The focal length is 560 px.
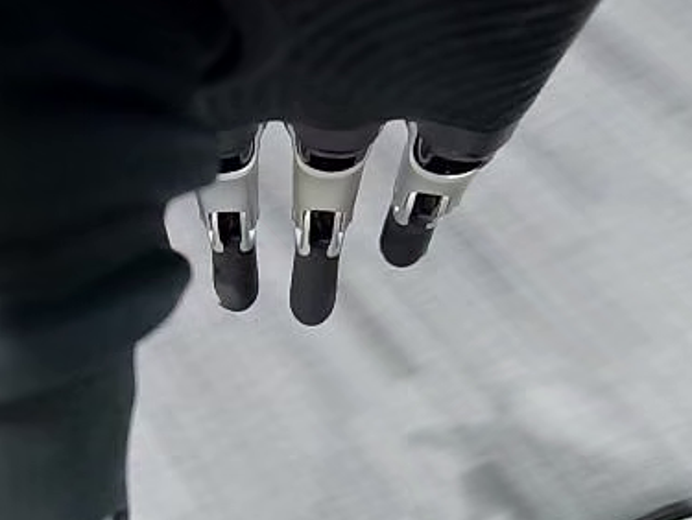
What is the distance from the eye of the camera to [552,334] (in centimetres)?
53.3

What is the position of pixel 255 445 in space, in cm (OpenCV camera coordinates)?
(-9.2, 18.9, 53.8)

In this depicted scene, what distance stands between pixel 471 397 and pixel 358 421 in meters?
0.107

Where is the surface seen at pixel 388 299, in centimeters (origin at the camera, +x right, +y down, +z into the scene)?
(4.1, 4.1, 56.8)

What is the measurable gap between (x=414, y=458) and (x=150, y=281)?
19.81 inches

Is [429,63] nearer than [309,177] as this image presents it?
Yes

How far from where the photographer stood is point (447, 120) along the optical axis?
87mm

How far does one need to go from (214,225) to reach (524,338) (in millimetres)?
449

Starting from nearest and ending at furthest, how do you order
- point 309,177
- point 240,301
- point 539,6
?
point 539,6 → point 309,177 → point 240,301

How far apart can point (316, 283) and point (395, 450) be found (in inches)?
15.09

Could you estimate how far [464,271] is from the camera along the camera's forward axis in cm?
56.5

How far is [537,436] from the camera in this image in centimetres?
50.4

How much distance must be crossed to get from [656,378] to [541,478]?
0.423 ft

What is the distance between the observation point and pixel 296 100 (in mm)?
69

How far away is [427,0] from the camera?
5.8 cm

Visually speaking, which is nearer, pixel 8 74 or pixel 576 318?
pixel 8 74

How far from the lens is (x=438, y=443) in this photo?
514 millimetres

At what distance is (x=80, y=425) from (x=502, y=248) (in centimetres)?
55.0

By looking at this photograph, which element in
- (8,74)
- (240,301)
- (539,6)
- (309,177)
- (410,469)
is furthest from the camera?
(410,469)

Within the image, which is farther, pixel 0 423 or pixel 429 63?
pixel 429 63

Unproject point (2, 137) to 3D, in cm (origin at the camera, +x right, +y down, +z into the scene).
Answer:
(-2.4, -0.9, 3.7)

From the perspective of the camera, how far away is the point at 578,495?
480 millimetres

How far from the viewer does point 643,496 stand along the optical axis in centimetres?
46.9
